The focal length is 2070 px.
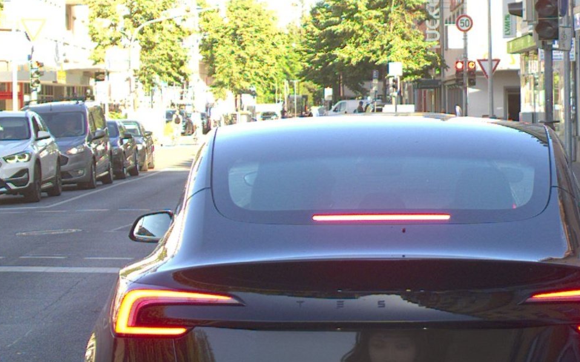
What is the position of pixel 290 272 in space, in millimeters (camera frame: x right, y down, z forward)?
(3, 252, 5794)

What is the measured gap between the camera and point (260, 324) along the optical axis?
585cm

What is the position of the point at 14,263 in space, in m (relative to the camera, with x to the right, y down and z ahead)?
(-2.63, 0.78, 19.96)

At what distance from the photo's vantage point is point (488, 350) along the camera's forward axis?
5725 mm

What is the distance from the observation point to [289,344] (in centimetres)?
579

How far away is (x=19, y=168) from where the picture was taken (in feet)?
114

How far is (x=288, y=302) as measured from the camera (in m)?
5.74

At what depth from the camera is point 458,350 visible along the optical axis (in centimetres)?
573

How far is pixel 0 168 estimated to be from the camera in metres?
34.7

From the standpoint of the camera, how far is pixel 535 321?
5.73 meters

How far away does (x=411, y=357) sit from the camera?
5752 millimetres
